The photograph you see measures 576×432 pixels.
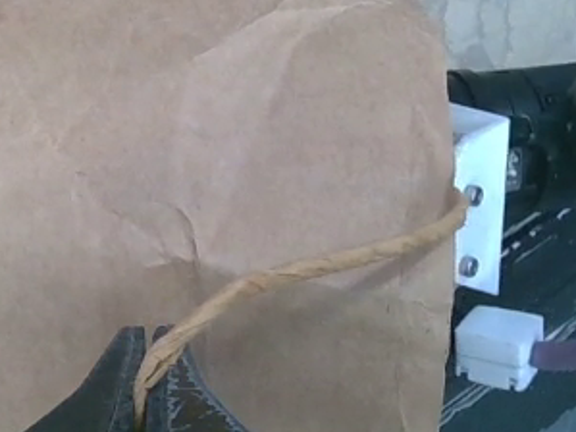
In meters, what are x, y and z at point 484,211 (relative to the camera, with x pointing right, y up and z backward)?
(0.050, 0.001, -0.202)

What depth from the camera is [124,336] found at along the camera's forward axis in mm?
133

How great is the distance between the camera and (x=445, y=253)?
186 millimetres

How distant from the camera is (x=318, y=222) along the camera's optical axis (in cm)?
18.0

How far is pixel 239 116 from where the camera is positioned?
183 millimetres

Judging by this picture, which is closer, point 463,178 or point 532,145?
point 463,178

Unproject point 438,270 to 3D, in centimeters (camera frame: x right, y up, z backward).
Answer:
(3.5, -1.3, -18.6)

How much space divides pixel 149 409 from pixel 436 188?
0.110 meters

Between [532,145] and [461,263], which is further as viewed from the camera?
[532,145]

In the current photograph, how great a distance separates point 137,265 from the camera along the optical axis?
174 mm

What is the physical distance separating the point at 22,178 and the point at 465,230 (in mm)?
113

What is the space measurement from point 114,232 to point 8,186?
2.9 cm

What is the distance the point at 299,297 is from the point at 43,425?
0.090m

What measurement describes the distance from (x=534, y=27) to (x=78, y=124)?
1.224 feet

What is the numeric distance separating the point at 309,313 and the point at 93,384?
2.97 inches

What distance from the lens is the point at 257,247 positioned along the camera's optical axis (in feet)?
0.581

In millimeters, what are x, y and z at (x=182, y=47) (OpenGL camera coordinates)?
(-27, 42, -186)

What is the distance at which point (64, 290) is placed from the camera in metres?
0.174

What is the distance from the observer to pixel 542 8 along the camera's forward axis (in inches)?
18.94

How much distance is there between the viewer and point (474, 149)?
200 mm
